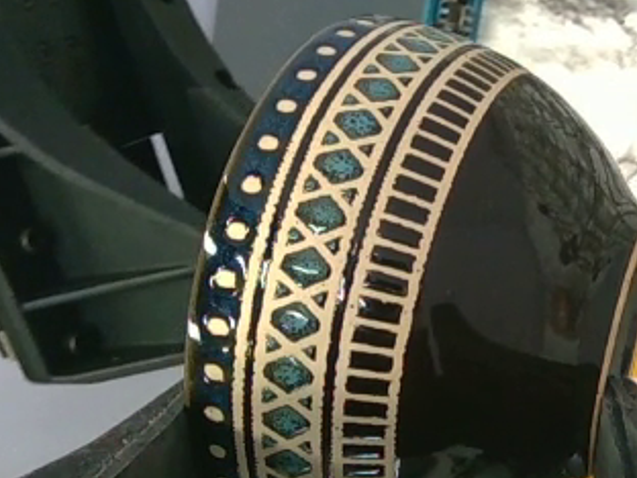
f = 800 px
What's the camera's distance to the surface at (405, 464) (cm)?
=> around 12.0cm
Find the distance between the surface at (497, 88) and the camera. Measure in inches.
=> around 5.2in
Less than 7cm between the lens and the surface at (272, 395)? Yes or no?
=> no
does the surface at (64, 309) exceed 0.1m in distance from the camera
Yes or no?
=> yes
